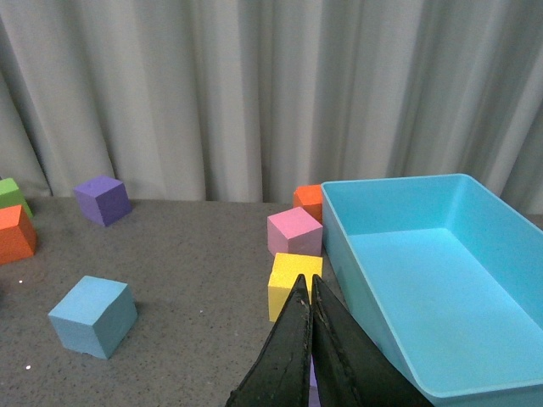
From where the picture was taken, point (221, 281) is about 47cm away.
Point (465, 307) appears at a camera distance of 43cm.
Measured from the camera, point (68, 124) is 57cm away.
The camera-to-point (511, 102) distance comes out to 57cm.
